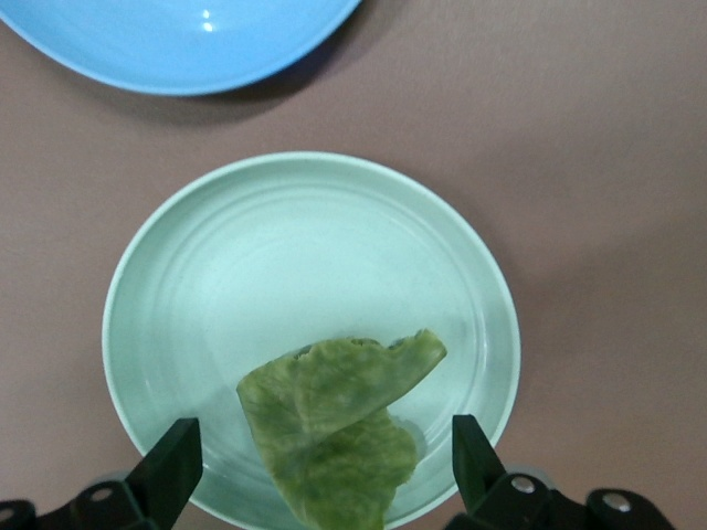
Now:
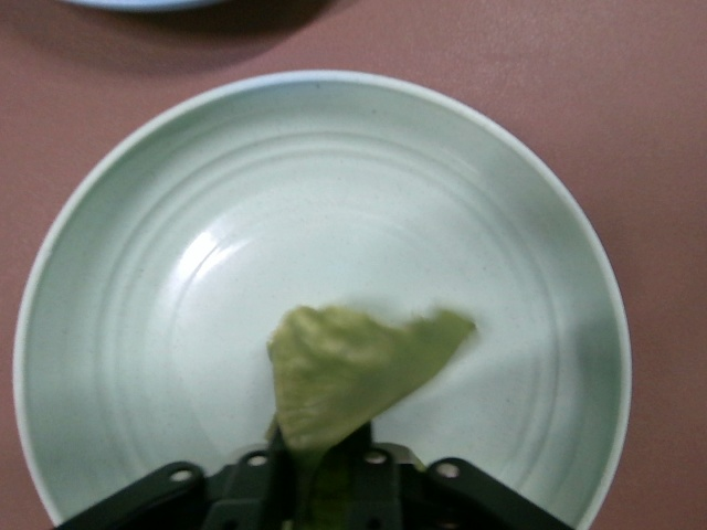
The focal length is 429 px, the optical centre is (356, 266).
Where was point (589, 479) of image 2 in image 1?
[489, 430]
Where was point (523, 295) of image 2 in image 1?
[455, 304]
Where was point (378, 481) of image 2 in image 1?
on the gripper
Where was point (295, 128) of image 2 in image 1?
[291, 181]
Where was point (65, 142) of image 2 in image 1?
[118, 179]
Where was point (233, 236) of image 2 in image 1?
[247, 255]
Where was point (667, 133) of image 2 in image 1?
[578, 183]
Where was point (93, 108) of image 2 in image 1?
[138, 153]
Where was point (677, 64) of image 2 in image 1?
[590, 129]
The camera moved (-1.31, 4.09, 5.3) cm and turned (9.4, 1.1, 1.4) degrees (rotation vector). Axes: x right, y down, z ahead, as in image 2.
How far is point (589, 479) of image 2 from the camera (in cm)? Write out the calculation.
Same point in image 1: (489, 430)
Lens distortion: small
Without the rotation = (489, 430) rotated by (-9.4, -1.1, -1.4) degrees = (496, 512)
Disparity in x = 496 - 589 = -93 px
Pixels from centre = 496 - 356 = 140 px
Depth = (focal length * move right - pixels from centre * move ahead) / disparity = (429 * (-1.31) - 140 * 5.3) / (-93) = (-561.99 - 742) / (-93) = -1303.99 / (-93) = 14.0 cm
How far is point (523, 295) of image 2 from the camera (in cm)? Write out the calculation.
Same point in image 1: (455, 304)
Lens distortion: small
Without the rotation = (455, 304) rotated by (-9.4, -1.1, -1.4) degrees = (451, 374)
Disparity in y = 374 - 295 = 79 px
Pixels from centre = 374 - 266 = 108 px
Depth = (focal length * move down - pixels from centre * move ahead) / disparity = (429 * 4.09 - 108 * 5.3) / 79 = (1754.61 - 572.4) / 79 = 1182.21 / 79 = 15.0 cm
